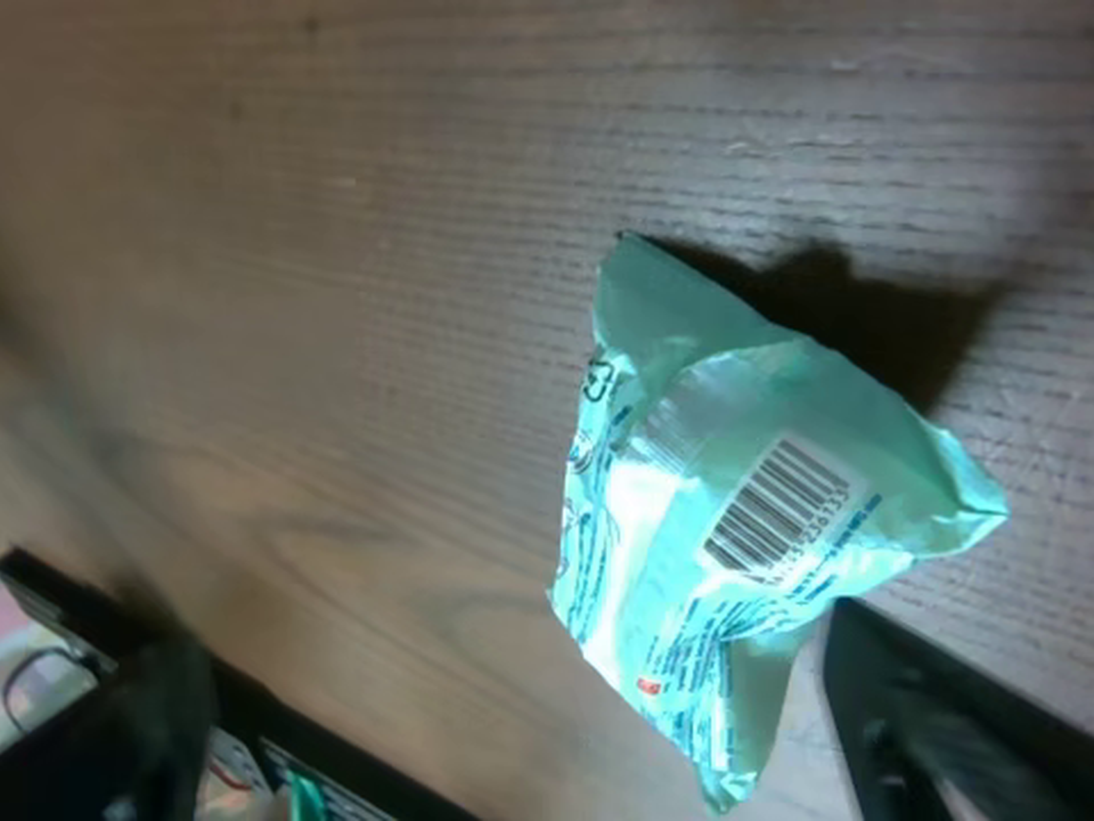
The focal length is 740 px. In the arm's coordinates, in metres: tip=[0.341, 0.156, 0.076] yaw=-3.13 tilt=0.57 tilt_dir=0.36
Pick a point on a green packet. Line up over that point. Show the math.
Green packet: at (766, 486)
Going straight down, the gripper lands at: (647, 462)
Error right in the image: about 0.020 m
Error up in the image: about 0.004 m
Image right, in the arm's axes = (cos(yaw), sin(yaw)) = (cos(-3.13), sin(-3.13)) = (-1.000, -0.012)
Image up, in the arm's axes = (-sin(yaw), cos(yaw)) = (0.012, -1.000)
Move = error right * image right + error up * image up = 0.020 * (-1.000, -0.012) + 0.004 * (0.012, -1.000) = (-0.020, -0.004) m
Target = tip + move = (0.341, 0.156) + (-0.020, -0.004) = (0.321, 0.152) m
Distance to move = sqrt((-0.020)^2 + (-0.004)^2) = 0.02040 m
Already lined up (within 0.02 m)? 0.02040 >= 0.02, so no
